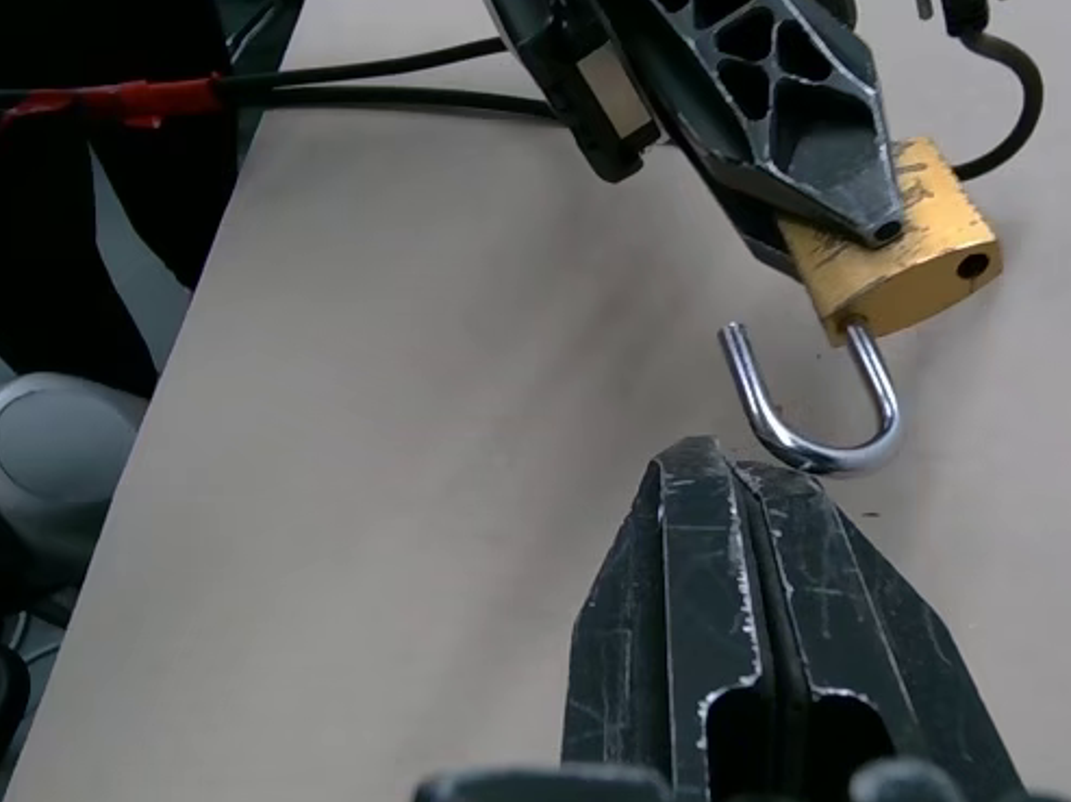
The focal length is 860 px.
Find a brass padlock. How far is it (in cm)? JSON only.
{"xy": [893, 285], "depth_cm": 11.9}
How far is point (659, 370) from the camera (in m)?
0.240
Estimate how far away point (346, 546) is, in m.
0.206
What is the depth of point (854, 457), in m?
0.112
